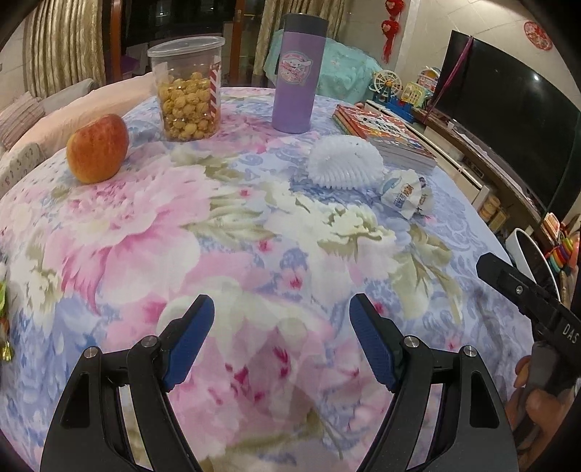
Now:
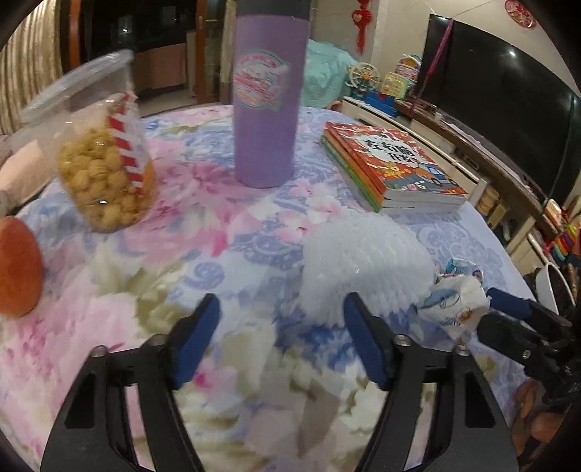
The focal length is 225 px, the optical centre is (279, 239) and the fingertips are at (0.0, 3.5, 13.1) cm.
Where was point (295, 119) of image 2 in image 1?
[313, 96]
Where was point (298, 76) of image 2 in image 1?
[317, 68]
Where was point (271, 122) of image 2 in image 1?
[298, 93]
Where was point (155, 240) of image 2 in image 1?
[220, 144]
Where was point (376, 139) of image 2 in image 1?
[371, 119]
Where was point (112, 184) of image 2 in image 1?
[198, 110]
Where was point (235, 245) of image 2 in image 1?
[270, 151]
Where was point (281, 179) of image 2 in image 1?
[301, 130]
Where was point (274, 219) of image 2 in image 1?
[294, 144]
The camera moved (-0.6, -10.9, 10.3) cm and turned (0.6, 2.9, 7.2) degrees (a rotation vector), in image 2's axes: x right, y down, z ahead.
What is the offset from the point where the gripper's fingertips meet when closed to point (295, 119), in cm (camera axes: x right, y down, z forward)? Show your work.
Same point in image 1: (313, 96)
Lens distortion: too large to triangulate
Depth ≈ 17.8 cm
Right of the camera ≈ 1.4 cm
Down from the camera ≈ -10.5 cm
Offset = (right, down, depth) - fingertips = (1.4, -10.5, 17.8) - (0.0, 3.5, 13.1) = (1.4, -14.0, 4.7) cm
Would the fingertips close on that exact spot? no
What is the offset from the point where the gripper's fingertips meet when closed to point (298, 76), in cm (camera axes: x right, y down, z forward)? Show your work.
Same point in image 1: (317, 68)
Lens distortion: too large to triangulate
Depth ≈ 14.3 cm
Right of the camera ≈ 1.5 cm
Down from the camera ≈ -12.9 cm
Offset = (right, down, depth) - fingertips = (1.5, -12.9, 14.3) - (0.0, 3.5, 13.1) = (1.5, -16.4, 1.2) cm
Would the fingertips close on that exact spot? no
